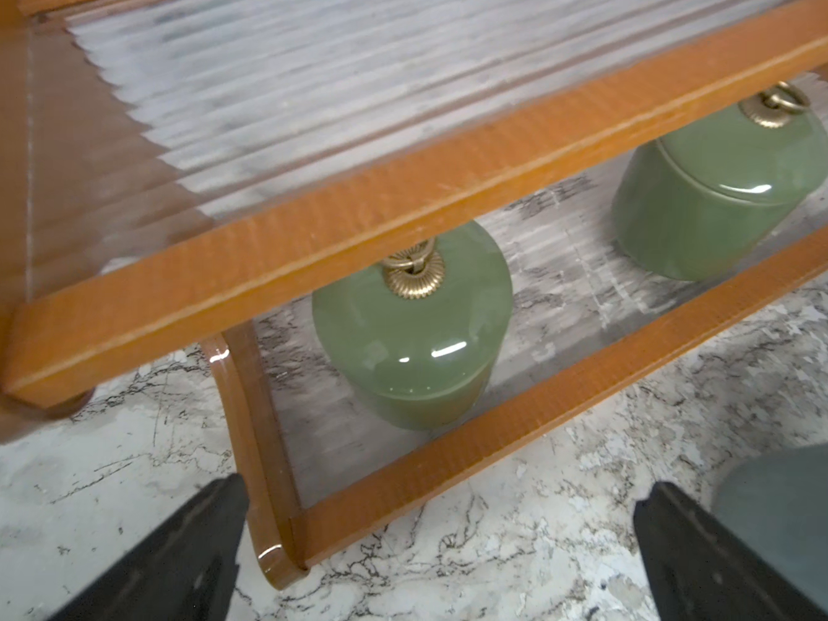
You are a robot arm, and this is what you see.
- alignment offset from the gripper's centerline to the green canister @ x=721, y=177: 12.2 cm to the right, 3.7 cm up
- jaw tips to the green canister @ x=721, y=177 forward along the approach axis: 11.1 cm
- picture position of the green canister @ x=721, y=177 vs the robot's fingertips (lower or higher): higher
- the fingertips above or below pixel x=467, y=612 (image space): above
